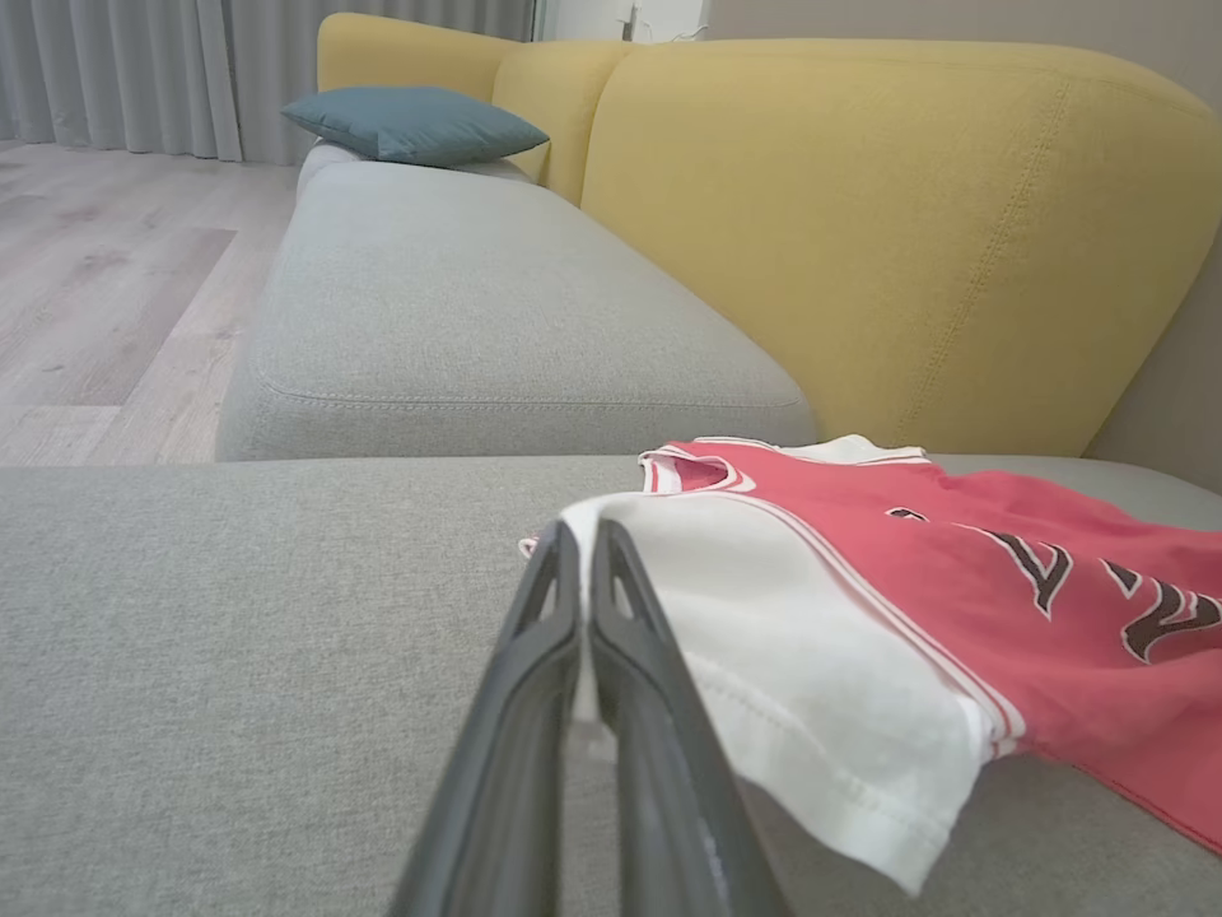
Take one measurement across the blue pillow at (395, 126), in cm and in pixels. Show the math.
True size ≈ 55.6 cm
Edges: (302, 126), (533, 126)
Size in pixels = 533 - 302 = 231 px
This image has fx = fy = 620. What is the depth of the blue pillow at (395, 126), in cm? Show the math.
Depth = focal length × true size / size in pixels = 620 × 55.6 / 231 = 149.2 cm
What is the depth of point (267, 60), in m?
2.811
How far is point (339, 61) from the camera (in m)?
2.230
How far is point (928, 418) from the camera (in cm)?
60.5
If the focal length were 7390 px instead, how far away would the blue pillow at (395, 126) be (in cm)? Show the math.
Depth = focal length × true size / size in pixels = 7390 × 55.6 / 231 = 1778.7 cm
